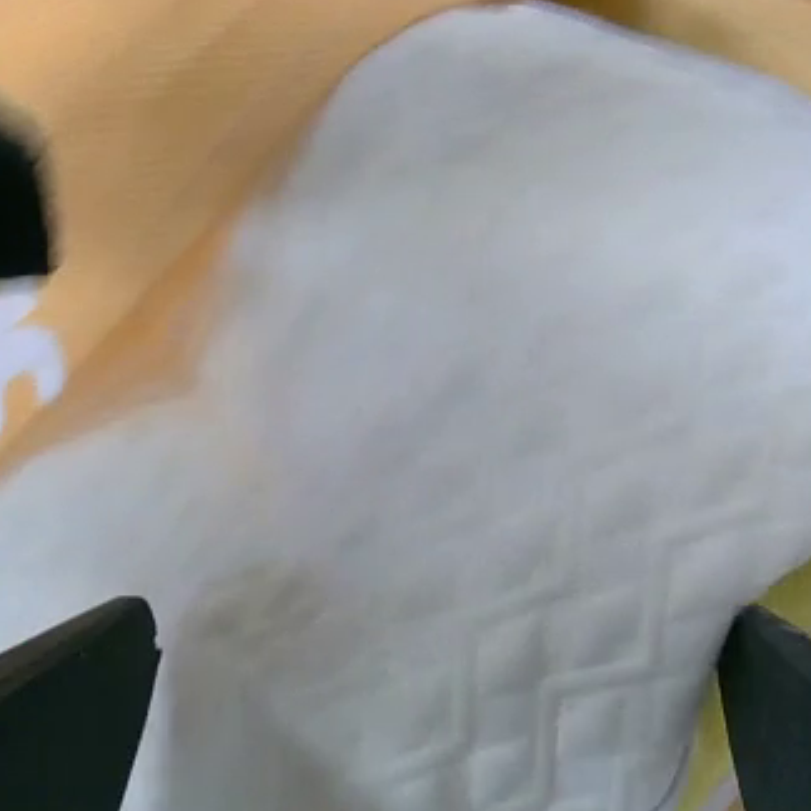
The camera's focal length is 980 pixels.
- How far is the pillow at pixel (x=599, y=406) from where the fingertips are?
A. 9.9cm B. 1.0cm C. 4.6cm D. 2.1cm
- C. 4.6cm
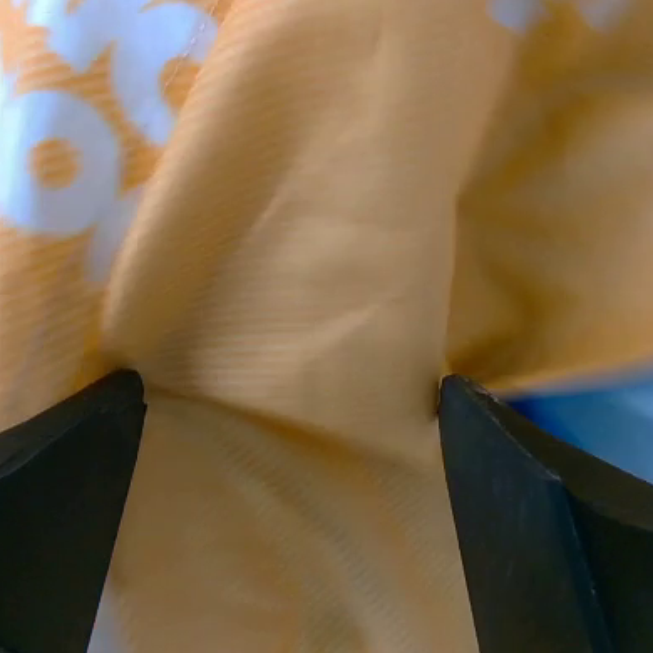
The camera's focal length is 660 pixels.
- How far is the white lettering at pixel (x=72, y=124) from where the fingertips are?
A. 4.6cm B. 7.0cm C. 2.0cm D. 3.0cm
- B. 7.0cm
